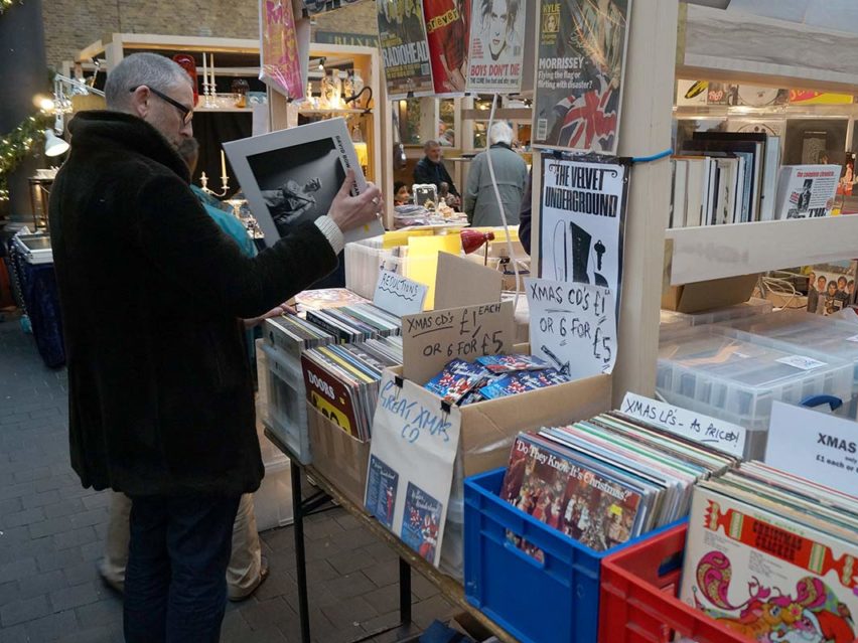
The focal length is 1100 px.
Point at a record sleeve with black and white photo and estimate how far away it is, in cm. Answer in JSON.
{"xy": [298, 175], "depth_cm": 238.3}
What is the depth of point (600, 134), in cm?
208.6
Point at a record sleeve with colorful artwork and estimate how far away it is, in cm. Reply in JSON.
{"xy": [779, 580], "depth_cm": 157.2}
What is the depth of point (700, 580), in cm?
167.0
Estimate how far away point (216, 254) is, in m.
2.129
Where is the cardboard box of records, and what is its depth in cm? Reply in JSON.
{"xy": [432, 357], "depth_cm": 220.8}
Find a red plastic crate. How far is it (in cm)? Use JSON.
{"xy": [662, 614], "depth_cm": 153.6}
